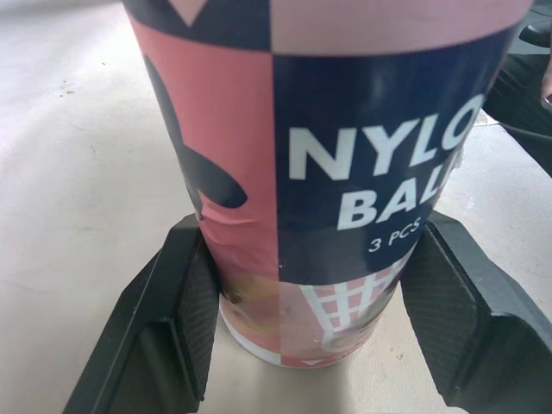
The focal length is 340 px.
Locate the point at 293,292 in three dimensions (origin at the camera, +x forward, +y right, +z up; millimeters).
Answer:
(66, 3, -17)

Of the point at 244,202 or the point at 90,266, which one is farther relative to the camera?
the point at 90,266

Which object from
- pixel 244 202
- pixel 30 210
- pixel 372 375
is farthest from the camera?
pixel 30 210

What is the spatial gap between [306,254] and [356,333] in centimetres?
3.8

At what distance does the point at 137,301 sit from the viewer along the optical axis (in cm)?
6.0

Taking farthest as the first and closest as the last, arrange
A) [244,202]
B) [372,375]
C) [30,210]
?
[30,210] → [372,375] → [244,202]

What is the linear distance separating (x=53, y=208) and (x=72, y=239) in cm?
2.2

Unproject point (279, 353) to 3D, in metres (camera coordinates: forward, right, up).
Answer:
(0.089, 0.001, -0.039)

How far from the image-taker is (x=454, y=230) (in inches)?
2.69

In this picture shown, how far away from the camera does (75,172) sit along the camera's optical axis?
0.503 ft

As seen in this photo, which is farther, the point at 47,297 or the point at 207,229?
the point at 47,297

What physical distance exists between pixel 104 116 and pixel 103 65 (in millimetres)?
66

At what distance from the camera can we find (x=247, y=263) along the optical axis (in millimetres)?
63

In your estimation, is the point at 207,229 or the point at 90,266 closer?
the point at 207,229

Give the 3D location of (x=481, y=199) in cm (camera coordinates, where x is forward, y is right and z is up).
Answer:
(14.1, 8.6, 0.3)

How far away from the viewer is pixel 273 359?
9.1 centimetres

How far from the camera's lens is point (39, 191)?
0.144 metres

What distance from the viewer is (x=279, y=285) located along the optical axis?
0.065m

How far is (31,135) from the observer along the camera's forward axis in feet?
0.572

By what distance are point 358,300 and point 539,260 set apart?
92 mm

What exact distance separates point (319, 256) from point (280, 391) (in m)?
0.051

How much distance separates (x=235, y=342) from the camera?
0.098 meters

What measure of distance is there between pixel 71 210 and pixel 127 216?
25mm
